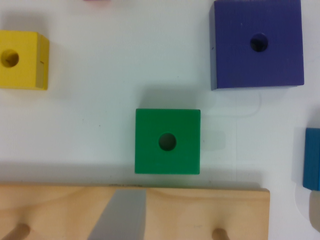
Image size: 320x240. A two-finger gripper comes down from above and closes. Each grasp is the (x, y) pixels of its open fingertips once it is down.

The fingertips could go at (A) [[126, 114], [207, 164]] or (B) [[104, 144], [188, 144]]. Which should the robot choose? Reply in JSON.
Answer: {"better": "A", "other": "finger_hits_object"}

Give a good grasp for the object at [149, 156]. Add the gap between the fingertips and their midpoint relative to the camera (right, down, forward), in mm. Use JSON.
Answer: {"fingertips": [[125, 140], [209, 140]], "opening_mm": 80, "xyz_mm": [6, 20, 292]}

